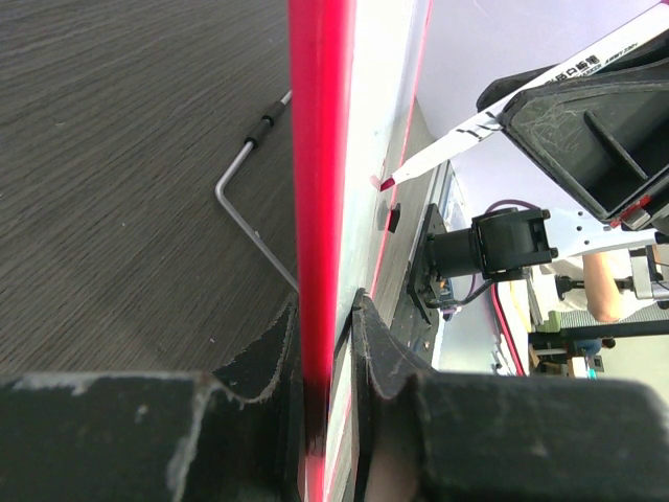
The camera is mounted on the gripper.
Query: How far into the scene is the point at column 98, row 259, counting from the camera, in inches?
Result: 7.1
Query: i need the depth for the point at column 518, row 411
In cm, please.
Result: 3.2
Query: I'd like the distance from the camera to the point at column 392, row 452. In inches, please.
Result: 1.7
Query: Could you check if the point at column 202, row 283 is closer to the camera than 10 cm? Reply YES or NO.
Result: NO
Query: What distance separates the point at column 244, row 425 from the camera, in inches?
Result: 1.7
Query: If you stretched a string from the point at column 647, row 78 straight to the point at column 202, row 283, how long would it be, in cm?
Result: 22.3
